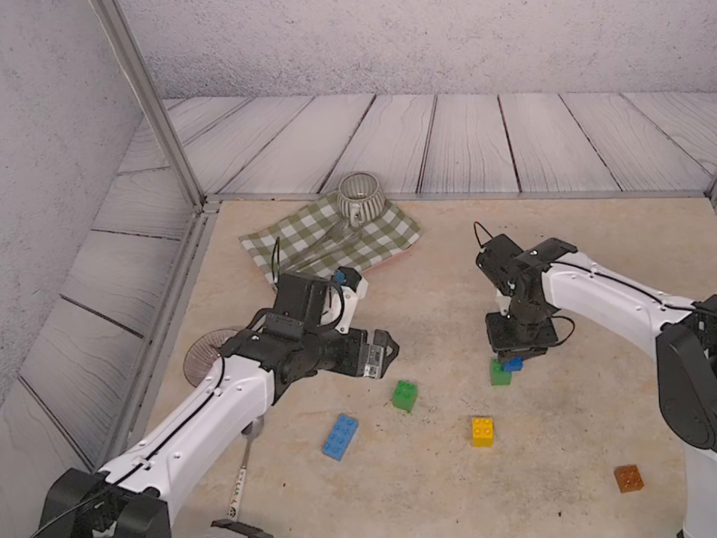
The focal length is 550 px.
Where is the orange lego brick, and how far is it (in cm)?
(628, 478), 82.7 cm
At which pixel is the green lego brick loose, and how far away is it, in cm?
(404, 393), 90.0 cm
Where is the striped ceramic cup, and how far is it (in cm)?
(361, 200), 113.1 cm
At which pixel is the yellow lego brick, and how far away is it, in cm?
(482, 429), 85.5 cm
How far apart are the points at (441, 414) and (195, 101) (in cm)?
76.0
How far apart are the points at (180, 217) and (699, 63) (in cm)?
111.8
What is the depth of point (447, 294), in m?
1.063
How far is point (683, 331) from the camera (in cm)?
52.3
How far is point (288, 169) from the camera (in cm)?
122.6
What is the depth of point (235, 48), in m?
1.007
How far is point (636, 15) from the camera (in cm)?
95.6
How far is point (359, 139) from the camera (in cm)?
115.8
